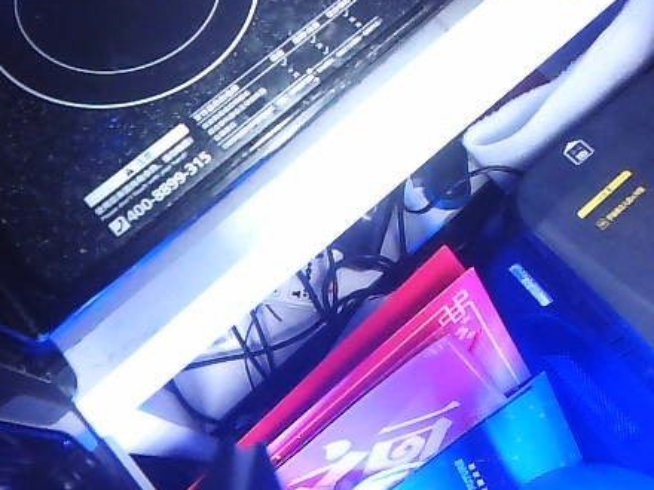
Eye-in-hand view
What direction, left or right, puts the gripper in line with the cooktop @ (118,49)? Easy: left.
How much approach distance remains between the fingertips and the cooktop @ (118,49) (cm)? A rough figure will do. The cooktop @ (118,49) is 29 centimeters ahead.
